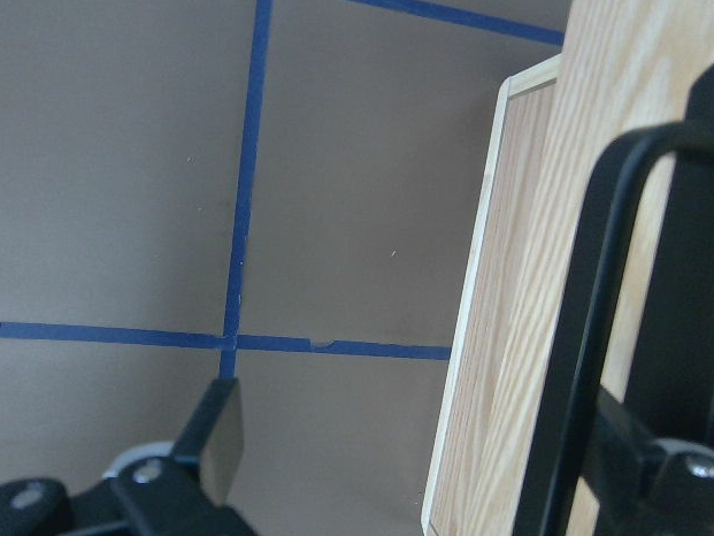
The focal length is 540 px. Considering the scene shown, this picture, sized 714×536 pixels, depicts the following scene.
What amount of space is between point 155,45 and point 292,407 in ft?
0.83

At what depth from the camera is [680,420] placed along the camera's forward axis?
0.14 m

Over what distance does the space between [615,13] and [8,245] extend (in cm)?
34.5

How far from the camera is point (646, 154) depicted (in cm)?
11.4

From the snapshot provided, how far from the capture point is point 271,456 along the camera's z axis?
380 mm

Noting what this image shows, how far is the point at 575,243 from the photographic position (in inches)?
4.93

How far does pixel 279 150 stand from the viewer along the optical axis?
0.35 m

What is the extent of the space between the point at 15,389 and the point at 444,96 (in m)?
0.34

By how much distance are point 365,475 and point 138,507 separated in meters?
0.33

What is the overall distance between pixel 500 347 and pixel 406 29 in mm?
218

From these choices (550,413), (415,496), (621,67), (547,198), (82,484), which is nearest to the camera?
(550,413)

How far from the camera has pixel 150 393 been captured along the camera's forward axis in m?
0.36

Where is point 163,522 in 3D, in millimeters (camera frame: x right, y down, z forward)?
(-30, 39, 84)

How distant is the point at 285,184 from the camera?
35.7 cm

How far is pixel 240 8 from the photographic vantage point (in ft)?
1.10

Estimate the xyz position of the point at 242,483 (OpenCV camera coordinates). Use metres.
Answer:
(-0.080, 0.151, 0.379)

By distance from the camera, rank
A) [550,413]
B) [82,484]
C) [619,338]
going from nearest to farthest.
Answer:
[550,413], [619,338], [82,484]

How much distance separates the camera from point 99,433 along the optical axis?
35.5 cm

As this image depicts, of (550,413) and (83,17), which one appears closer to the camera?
(550,413)

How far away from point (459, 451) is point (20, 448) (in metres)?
0.28

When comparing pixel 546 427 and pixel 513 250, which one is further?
pixel 513 250

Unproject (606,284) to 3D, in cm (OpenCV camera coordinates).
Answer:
(5.5, 0.4, 11.7)
